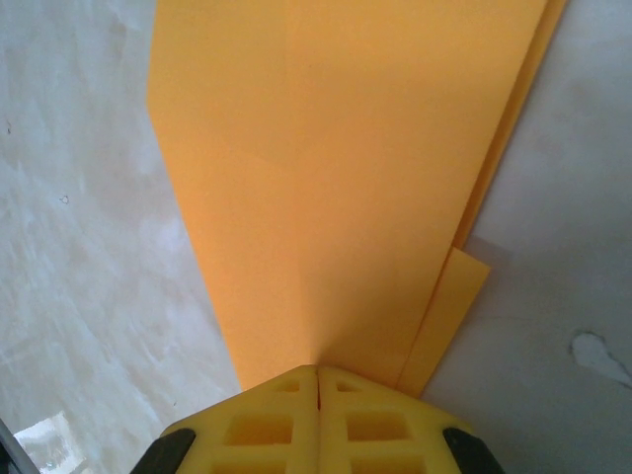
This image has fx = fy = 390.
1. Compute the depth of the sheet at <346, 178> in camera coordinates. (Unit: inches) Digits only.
3.0
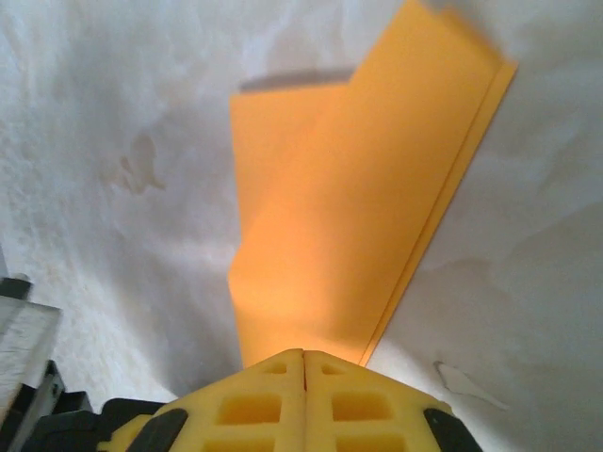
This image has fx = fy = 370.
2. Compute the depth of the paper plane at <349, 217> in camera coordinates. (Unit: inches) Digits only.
3.8
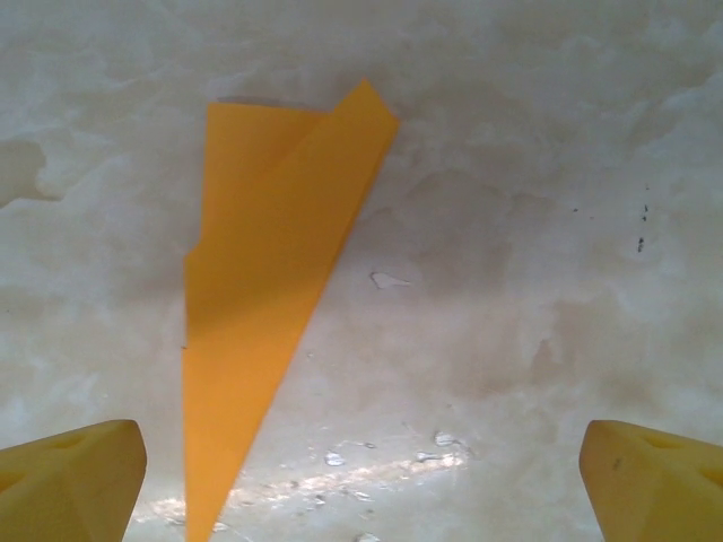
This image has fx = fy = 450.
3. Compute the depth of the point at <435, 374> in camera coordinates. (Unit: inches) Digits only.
7.5
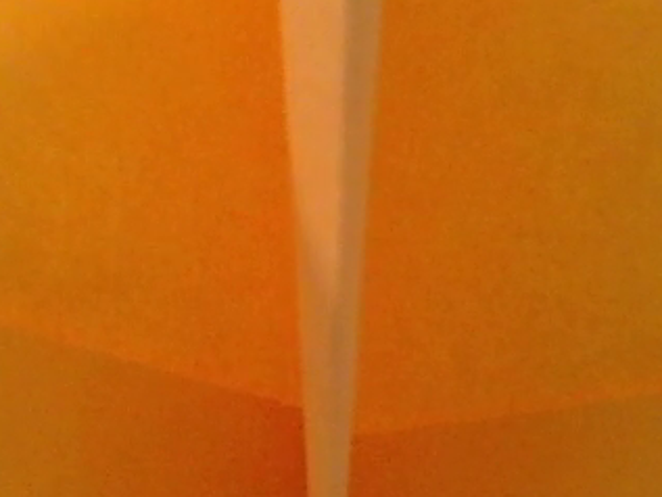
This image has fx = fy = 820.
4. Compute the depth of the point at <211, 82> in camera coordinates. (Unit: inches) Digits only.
2.7
